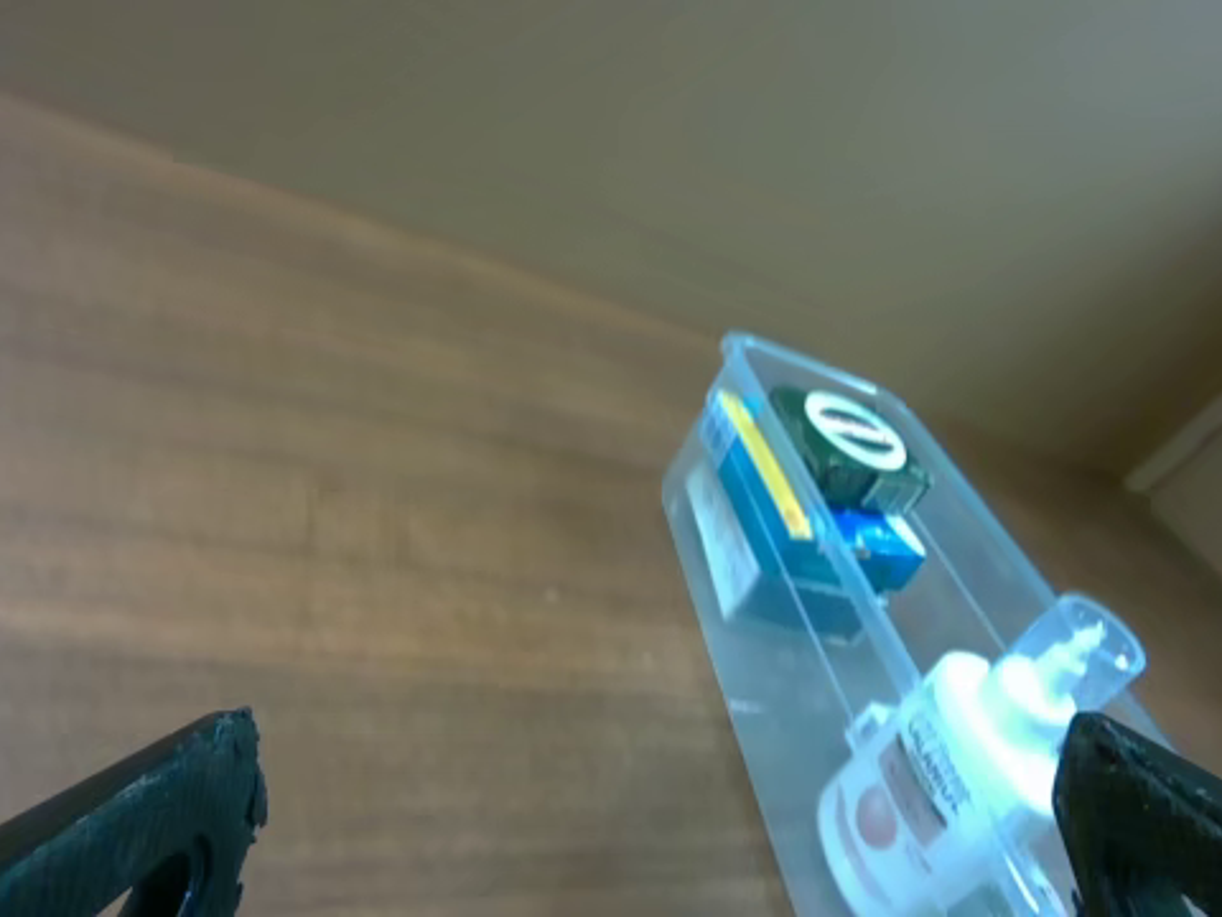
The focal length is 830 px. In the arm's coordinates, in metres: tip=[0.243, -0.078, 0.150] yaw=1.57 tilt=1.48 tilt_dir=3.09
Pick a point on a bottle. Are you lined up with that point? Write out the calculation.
Bottle: at (935, 801)
Where the gripper would land if lowered straight down: below the picture
Error right in the picture ≈ 0.134 m
Error up in the picture ≈ 0.090 m
Picture right, in the arm's axes = (cos(yaw), sin(yaw)) = (cos(1.57), sin(1.57)) = (0.001, 1.000)
Picture up, in the arm's axes = (-sin(yaw), cos(yaw)) = (-1.000, 0.001)
Move = error right × picture right + error up × picture up = 0.134 × (0.001, 1.000) + 0.090 × (-1.000, 0.001) = (-0.090, 0.134) m
Target = tip + move = (0.243, -0.078) + (-0.090, 0.134) = (0.153, 0.056) m
Length of the move = √((-0.090)² + 0.134²) = 0.161 m
Lined up (within 0.02 m)? 0.161 ≥ 0.02, so no
